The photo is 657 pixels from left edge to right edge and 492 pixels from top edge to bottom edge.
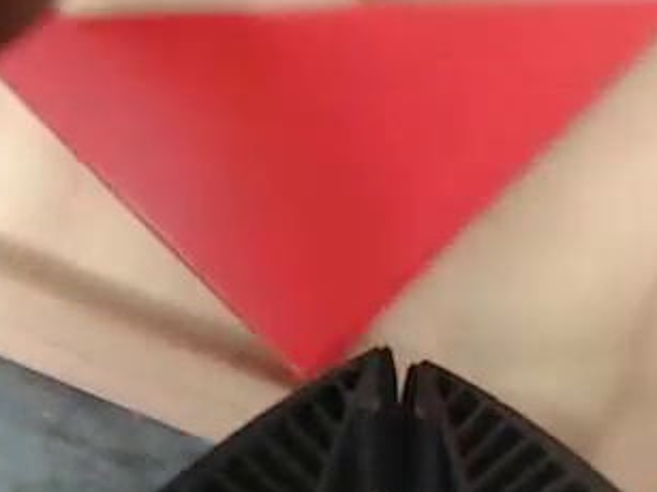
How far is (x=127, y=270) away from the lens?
0.464 ft

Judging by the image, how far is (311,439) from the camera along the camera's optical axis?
0.351 ft

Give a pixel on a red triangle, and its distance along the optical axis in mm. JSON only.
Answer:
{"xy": [328, 144], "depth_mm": 126}

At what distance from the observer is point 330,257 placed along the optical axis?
0.13 m

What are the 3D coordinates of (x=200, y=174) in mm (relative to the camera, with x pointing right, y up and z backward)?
(-17, 9, -131)

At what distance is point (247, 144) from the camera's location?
129 millimetres

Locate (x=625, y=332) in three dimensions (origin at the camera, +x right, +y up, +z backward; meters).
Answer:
(0.039, -0.012, -0.124)

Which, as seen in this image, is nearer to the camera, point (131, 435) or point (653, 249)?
point (653, 249)

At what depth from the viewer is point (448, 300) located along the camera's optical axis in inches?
5.12

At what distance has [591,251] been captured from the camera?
0.12m

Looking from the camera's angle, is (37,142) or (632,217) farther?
(37,142)

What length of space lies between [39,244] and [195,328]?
25 millimetres

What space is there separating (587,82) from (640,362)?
36 mm

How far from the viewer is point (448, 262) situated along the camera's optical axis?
13.0 cm

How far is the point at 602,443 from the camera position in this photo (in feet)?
0.39

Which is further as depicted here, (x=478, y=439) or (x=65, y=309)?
(x=65, y=309)

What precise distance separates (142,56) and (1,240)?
35mm

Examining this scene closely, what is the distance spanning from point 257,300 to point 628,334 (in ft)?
0.16
